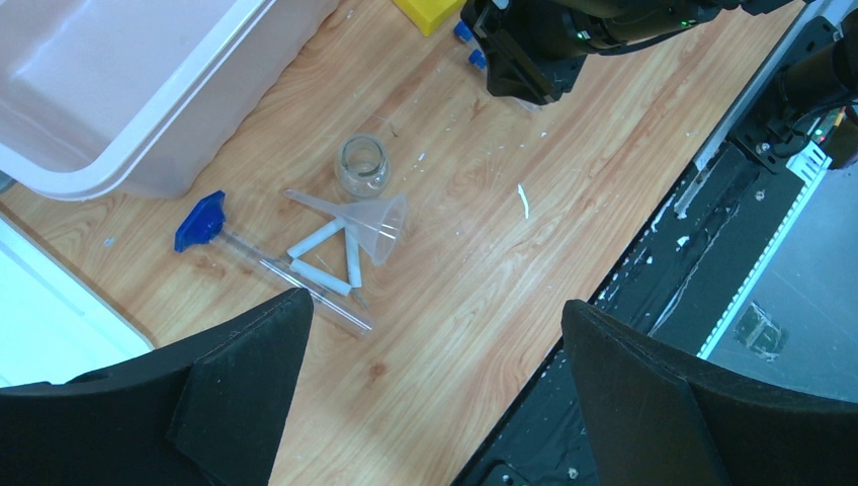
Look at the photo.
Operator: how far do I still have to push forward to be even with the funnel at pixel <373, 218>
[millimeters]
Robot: 162 mm
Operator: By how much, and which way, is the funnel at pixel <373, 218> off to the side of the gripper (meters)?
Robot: Left: 0.053 m
